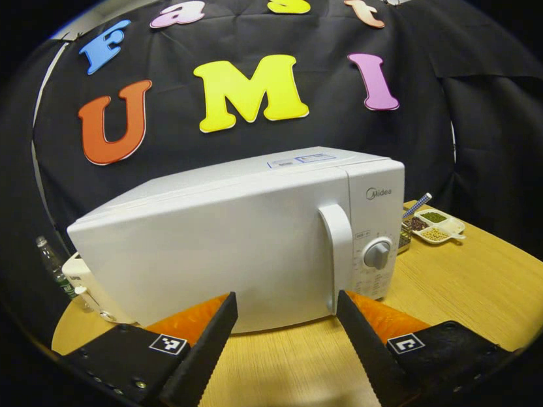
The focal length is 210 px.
The range from the camera to the spot at (212, 327) is 9.2 cm.
Measured from the camera, the spot at (207, 149) is 57.8 cm away.
Between the rigid white microwave @ (241, 241) and the spot at (272, 123), the distance is 51.7 cm.
